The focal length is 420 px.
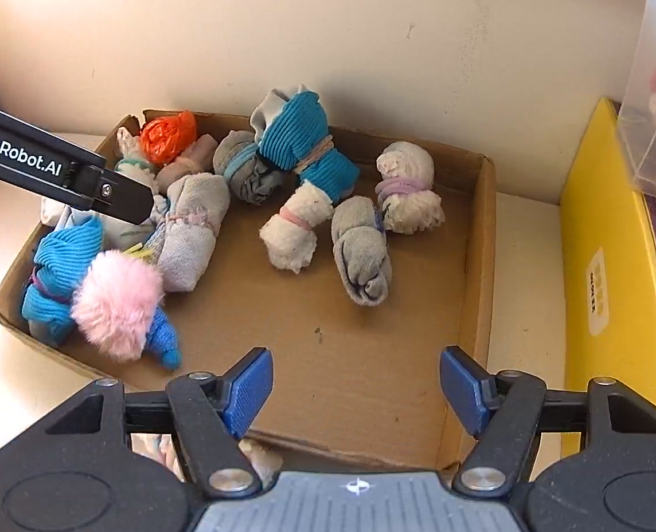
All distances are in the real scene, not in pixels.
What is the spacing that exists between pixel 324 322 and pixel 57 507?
0.708ft

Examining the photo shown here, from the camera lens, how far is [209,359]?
0.812ft

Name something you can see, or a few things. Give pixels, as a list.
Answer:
- pink pompom [116, 305]

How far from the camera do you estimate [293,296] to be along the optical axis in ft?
0.880

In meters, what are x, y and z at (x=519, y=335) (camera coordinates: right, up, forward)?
(0.121, -0.045, 0.248)

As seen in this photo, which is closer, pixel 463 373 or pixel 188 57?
pixel 463 373

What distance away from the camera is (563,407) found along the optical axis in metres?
0.077

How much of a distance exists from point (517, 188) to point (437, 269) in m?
0.121

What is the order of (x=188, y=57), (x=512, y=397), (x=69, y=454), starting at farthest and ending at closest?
(x=188, y=57), (x=512, y=397), (x=69, y=454)

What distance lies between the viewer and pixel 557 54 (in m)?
0.232

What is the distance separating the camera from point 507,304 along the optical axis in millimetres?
262

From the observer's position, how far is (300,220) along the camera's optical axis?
0.265m

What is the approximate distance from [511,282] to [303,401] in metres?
0.159

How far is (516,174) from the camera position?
31.7cm

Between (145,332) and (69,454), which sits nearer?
(69,454)

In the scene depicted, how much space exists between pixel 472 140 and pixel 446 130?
0.022 meters

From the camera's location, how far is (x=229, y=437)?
71 millimetres

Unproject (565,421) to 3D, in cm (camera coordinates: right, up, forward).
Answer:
(5.1, -3.4, 7.7)
